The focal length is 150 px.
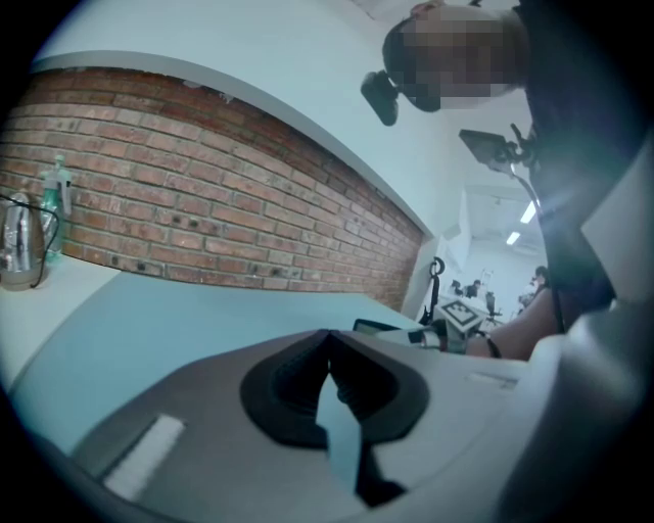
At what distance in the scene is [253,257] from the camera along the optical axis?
0.540m

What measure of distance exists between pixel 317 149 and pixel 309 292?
0.648m

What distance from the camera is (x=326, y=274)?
776 mm

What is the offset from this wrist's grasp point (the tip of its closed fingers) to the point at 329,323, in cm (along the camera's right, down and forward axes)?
(-0.6, 18.0, 39.7)

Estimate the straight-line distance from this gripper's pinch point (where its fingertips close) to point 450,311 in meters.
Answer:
0.206

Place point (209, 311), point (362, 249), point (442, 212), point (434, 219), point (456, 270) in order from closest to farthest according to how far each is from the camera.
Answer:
point (209, 311) < point (362, 249) < point (434, 219) < point (442, 212) < point (456, 270)

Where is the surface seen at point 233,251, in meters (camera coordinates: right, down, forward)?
(-0.332, -0.013, 0.490)

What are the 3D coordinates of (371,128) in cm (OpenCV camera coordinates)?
(19.0, -57.1, 56.7)

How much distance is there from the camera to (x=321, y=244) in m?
0.716

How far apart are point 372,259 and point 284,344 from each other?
96.6cm

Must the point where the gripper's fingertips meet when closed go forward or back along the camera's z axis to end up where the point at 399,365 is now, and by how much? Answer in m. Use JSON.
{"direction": "back", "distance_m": 0.051}

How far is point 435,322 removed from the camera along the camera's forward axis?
198mm

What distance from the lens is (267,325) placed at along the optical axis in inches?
15.50

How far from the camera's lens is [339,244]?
78.8cm

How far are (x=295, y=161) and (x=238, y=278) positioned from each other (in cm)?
49.5

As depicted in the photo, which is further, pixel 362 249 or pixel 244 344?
pixel 362 249

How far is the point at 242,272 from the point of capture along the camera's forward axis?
524 mm

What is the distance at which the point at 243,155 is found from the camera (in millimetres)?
432

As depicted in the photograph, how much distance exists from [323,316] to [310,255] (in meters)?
0.272

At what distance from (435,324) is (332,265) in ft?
2.005

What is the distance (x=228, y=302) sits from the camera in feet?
1.374

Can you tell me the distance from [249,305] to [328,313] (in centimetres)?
29.0

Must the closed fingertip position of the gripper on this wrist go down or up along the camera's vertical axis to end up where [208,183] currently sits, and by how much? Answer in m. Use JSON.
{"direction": "up", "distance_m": 0.282}

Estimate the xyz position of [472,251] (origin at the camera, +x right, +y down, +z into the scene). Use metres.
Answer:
(4.672, -0.120, 3.988)

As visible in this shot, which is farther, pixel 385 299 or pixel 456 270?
pixel 456 270

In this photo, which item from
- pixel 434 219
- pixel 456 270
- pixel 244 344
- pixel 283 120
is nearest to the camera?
pixel 244 344

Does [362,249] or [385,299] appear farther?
[385,299]
